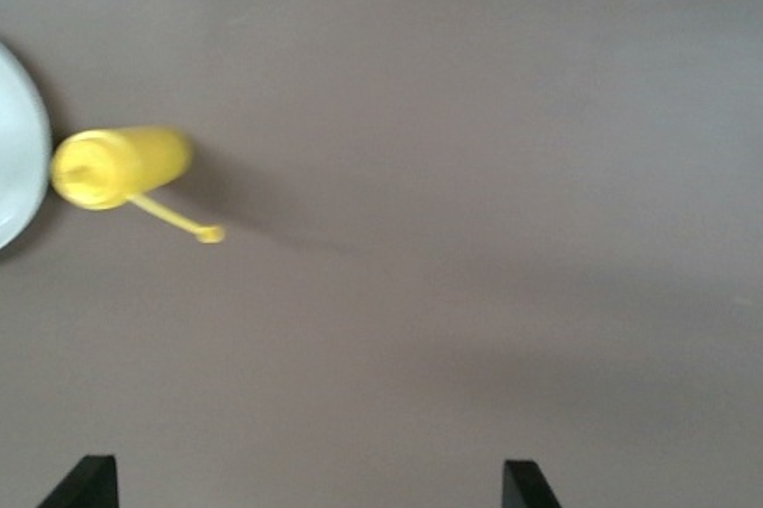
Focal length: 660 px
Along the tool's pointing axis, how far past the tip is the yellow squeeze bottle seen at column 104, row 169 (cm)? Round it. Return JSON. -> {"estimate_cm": 23}
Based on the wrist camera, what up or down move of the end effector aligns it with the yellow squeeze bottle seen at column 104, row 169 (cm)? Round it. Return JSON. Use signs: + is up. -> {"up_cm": 7}
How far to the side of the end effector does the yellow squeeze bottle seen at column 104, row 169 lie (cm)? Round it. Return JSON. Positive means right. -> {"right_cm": -13}
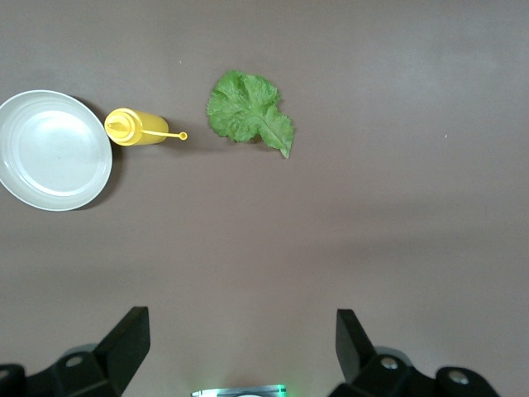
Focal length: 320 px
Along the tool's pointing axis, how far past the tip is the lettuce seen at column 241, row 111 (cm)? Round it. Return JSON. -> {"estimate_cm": 39}
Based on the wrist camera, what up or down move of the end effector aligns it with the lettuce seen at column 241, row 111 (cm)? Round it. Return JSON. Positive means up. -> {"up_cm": 16}
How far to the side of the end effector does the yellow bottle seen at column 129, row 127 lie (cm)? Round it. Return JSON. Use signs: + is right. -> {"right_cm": -16}
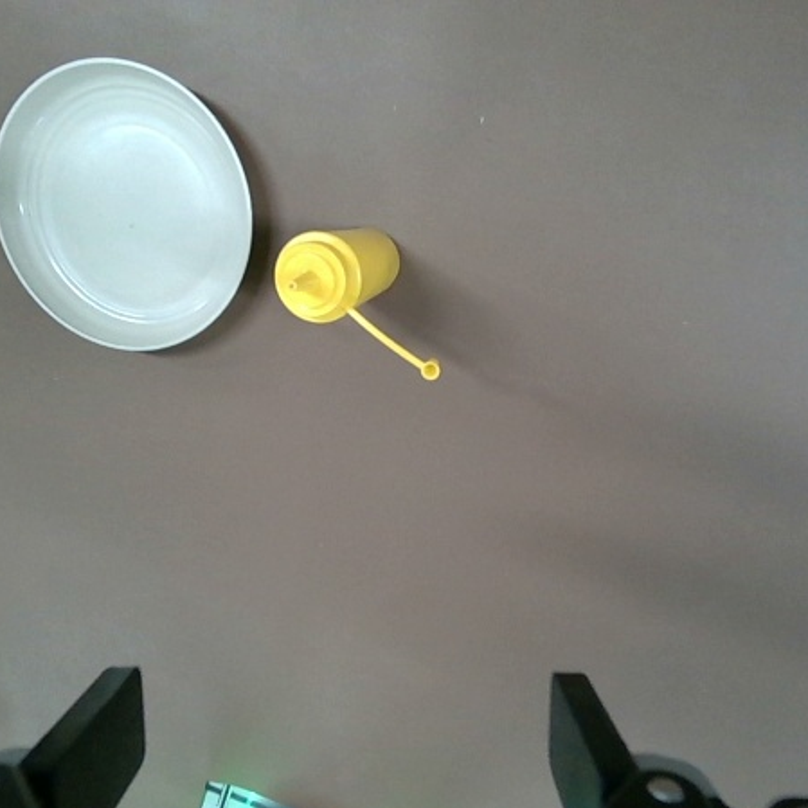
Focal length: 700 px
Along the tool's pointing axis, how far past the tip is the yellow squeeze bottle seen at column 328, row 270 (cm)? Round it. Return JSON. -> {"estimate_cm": 22}
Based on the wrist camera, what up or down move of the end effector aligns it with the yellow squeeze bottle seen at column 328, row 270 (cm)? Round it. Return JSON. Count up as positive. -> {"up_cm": 12}
